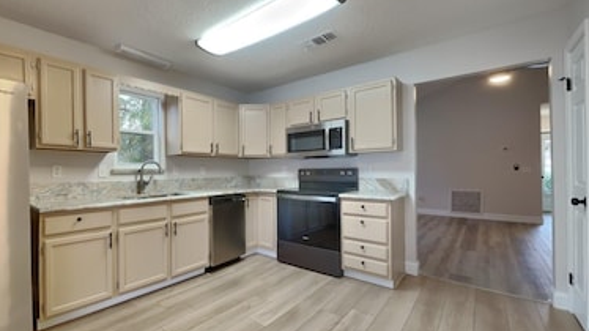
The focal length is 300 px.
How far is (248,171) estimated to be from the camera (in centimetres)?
490

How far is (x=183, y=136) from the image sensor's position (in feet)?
11.0

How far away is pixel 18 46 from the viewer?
1.96 m

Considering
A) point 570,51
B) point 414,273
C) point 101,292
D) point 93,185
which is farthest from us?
point 414,273

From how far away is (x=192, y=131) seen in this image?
137 inches

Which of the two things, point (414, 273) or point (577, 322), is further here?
point (414, 273)

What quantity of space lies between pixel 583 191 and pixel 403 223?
4.38 ft

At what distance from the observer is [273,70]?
12.9 feet

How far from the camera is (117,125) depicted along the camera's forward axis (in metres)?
2.53

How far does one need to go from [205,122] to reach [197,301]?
216cm

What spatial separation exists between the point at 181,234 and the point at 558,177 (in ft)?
10.9

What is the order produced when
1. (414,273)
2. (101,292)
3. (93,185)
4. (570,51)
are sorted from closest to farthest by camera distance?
1. (101,292)
2. (93,185)
3. (570,51)
4. (414,273)

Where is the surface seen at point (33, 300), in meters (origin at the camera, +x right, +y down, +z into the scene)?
(-1.92, 1.00, 1.73)

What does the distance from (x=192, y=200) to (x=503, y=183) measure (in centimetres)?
657

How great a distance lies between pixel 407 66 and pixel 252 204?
2367 mm

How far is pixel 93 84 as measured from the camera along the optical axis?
7.65 ft

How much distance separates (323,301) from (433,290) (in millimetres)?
1142

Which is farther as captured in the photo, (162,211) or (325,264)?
(325,264)

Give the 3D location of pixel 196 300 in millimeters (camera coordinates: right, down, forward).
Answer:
(-914, 1198, 2489)

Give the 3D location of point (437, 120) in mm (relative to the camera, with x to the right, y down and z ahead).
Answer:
(2814, -982, 7765)

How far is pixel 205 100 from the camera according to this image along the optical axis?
3.69 m

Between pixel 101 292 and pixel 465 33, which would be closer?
pixel 101 292

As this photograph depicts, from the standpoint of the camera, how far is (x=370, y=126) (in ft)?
12.1
